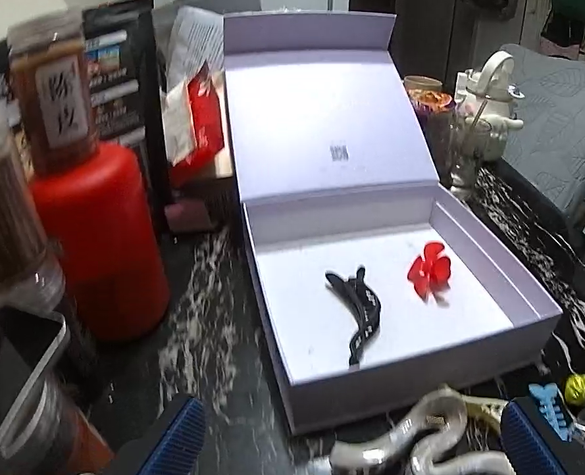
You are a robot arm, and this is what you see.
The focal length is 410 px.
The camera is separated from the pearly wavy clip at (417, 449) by 20.5 cm.
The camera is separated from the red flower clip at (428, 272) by 36.1 cm.
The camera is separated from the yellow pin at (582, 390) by 23.4 cm.
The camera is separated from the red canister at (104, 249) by 27.8 cm.
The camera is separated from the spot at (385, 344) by 31.5 cm.
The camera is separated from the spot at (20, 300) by 21.0 cm.
